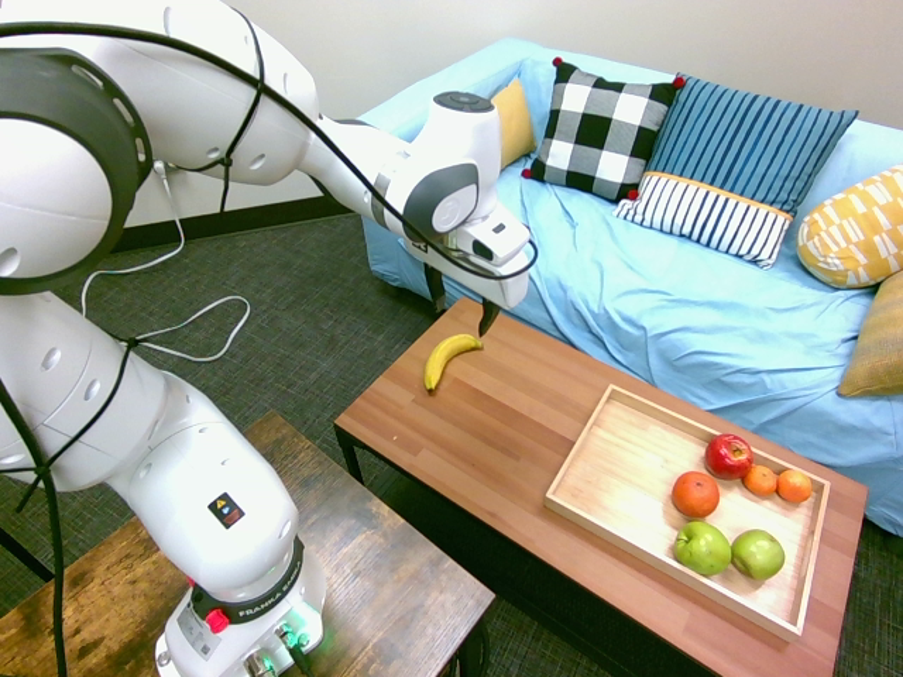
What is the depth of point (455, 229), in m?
0.63
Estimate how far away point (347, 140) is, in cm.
62.7
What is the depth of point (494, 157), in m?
0.65
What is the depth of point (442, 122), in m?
0.61
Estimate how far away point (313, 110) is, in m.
0.41
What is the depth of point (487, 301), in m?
0.81
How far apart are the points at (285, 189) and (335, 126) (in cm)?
6.2
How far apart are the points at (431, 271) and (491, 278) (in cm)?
13.2
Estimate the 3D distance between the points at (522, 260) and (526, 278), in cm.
3.0
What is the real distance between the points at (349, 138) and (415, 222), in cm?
12.7
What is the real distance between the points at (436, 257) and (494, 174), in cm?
18.0
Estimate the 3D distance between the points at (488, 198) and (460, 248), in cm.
7.5
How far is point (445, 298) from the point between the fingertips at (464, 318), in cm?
4.4
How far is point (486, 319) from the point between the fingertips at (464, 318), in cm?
6.5
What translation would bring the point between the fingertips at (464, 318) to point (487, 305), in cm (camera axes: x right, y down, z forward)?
3.0, -1.5, -8.1
